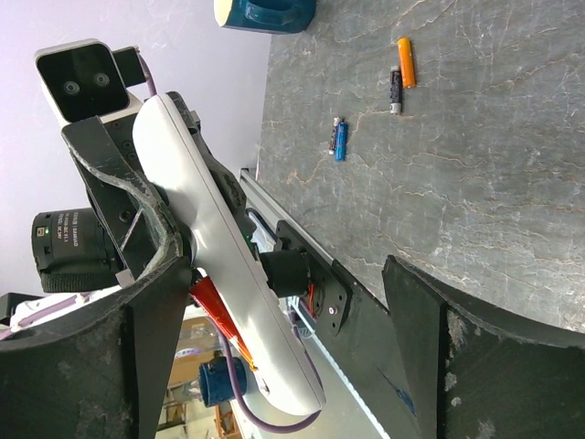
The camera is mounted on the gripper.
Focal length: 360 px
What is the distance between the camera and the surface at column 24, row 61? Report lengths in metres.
About 0.502 metres.

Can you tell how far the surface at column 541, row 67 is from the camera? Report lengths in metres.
About 0.219 metres.

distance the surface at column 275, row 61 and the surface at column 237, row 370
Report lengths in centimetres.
About 61.0 centimetres.

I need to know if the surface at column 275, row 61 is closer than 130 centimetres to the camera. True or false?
True.

